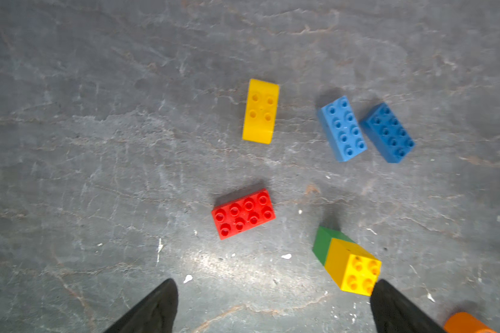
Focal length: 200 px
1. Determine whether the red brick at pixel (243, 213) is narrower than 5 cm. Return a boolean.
true
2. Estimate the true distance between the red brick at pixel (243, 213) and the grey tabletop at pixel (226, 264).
roughly 6.7 cm
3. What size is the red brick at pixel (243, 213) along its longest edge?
Probably 6.3 cm.
